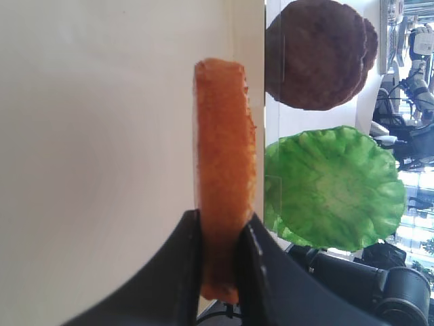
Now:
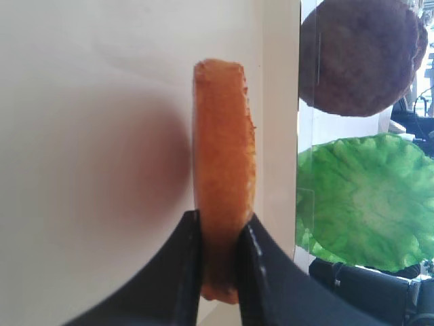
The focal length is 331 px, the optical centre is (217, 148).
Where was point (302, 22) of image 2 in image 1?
[269, 25]
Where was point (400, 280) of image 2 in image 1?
[368, 268]
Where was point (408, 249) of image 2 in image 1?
[365, 231]
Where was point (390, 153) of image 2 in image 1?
[347, 143]
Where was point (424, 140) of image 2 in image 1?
[405, 142]
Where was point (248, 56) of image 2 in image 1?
[218, 55]
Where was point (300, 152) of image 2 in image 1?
[270, 143]
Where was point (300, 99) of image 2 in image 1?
[267, 94]
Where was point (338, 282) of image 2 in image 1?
[312, 269]
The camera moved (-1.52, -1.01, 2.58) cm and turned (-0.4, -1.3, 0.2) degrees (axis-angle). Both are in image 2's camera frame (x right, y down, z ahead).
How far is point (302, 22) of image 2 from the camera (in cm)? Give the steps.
In image 1: (269, 25)
Lens distortion: small
Corrected for the turn = (269, 25) rotated by (0.4, 1.3, -0.2) degrees = (276, 22)
Disparity in x = 276 - 302 = -26 px
Pixels from centre = 276 - 217 = 59 px
Depth = (focal length · move right - pixels from centre · move ahead) / disparity = (331 · (-1.52) - 59 · 2.58) / (-26) = (-503.12 - 152.22) / (-26) = -655.34 / (-26) = 25.2 cm
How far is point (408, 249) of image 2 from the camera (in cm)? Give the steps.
In image 1: (365, 231)
Lens distortion: small
Corrected for the turn = (365, 231) rotated by (0.4, 1.3, -0.2) degrees = (374, 229)
Disparity in x = 374 - 408 = -34 px
Pixels from centre = 374 - 217 = 157 px
Depth = (focal length · move right - pixels from centre · move ahead) / disparity = (331 · (-1.52) - 157 · 2.58) / (-34) = (-503.12 - 405.06) / (-34) = -908.18 / (-34) = 26.7 cm
